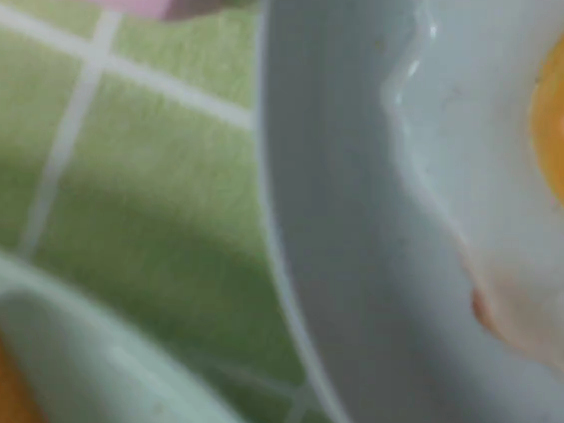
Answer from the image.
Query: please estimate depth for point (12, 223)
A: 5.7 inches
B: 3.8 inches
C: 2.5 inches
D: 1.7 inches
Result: A
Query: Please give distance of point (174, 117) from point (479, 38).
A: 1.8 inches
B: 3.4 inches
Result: A
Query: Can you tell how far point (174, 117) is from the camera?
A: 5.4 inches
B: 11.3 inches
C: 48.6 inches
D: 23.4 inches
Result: A
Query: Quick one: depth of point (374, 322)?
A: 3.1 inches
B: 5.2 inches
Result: B
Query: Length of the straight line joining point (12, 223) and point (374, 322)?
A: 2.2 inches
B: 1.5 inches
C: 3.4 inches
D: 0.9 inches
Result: A
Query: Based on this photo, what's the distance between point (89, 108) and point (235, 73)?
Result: 0.9 inches
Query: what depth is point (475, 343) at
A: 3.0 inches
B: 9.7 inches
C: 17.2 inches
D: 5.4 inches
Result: D
